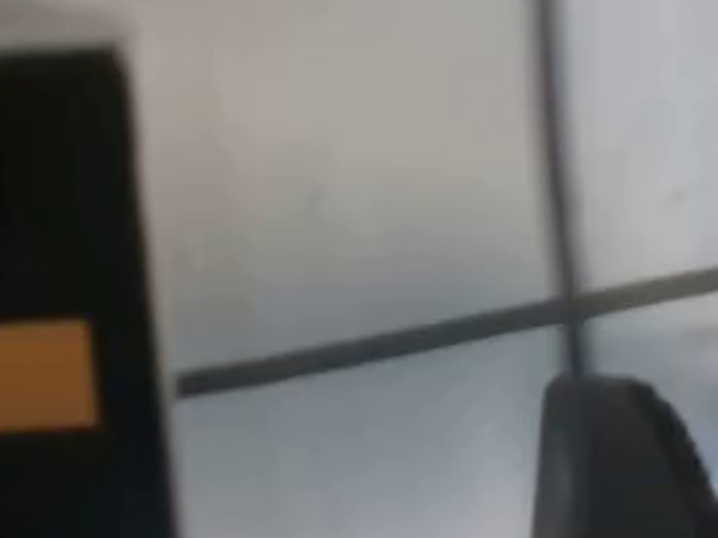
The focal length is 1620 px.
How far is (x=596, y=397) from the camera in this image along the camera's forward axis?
110mm

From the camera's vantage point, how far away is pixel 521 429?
12.9cm

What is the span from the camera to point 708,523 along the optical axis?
0.093 m

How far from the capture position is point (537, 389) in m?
0.128
